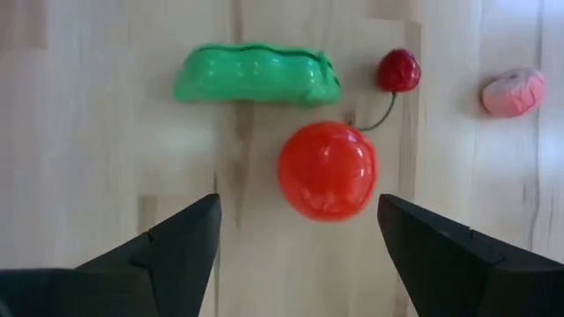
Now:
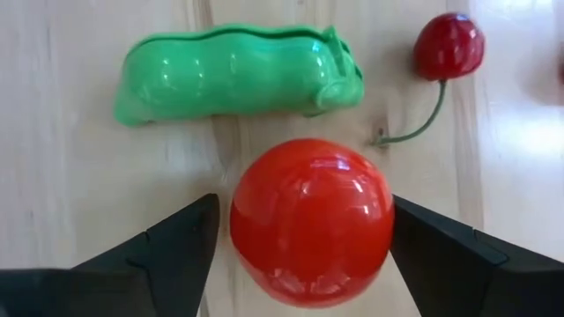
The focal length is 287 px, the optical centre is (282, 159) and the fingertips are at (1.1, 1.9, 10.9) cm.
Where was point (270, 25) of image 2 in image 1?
[282, 44]
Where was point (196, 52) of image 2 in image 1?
[235, 59]
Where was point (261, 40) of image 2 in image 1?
[276, 55]
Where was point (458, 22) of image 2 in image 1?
[406, 56]
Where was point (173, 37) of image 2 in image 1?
[220, 48]
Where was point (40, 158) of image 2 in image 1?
[117, 117]
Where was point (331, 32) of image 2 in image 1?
[321, 54]
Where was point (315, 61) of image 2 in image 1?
[309, 72]
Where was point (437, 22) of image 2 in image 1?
[392, 54]
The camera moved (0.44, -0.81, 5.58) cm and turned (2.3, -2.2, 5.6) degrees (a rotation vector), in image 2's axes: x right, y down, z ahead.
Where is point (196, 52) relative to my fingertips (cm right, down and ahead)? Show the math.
Match in image 1: (235, 59)
Lens distortion: small
Corrected for the turn = (235, 59) rotated by (-2.3, 2.2, -5.6) degrees = (238, 77)
Parallax in x = 238 - 196 = 42 px
Pixels from centre = 238 - 282 = -44 px
Depth = (focal length * move right - pixels from centre * move ahead) / parallax = (287 * 0.44 - (-44) * 5.58) / 42 = (126.28 - (-245.52)) / 42 = 371.8 / 42 = 8.9 cm
Right of the camera = (x - centre x) * depth / focal length = (196 - 282) * 8.9 / 287 = -2.7 cm
Down from the camera = (y - centre y) * depth / focal length = (52 - 159) * 8.9 / 287 = -3.3 cm
Offset = (right, down, depth) - fingertips = (-2.7, -3.3, 8.9) - (1.1, 1.9, 10.9) = (-3.8, -5.2, -2.0) cm
Between the fingers? no
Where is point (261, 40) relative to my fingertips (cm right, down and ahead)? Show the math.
Match in image 1: (276, 55)
Lens distortion: small
Corrected for the turn = (276, 55) rotated by (-2.3, 2.2, -5.6) degrees = (278, 68)
Parallax in y = 68 - 40 = 28 px
Pixels from centre = 68 - 159 = -91 px
Depth = (focal length * move down - pixels from centre * move ahead) / parallax = (287 * (-0.81) - (-91) * 5.58) / 28 = (-232.47 - (-507.78)) / 28 = 275.31 / 28 = 9.8 cm
Right of the camera = (x - centre x) * depth / focal length = (261 - 282) * 9.8 / 287 = -0.7 cm
Down from the camera = (y - centre y) * depth / focal length = (40 - 159) * 9.8 / 287 = -4.1 cm
Offset = (right, down, depth) - fingertips = (-0.7, -4.1, 9.8) - (1.1, 1.9, 10.9) = (-1.8, -6.0, -1.1) cm
Between the fingers? no
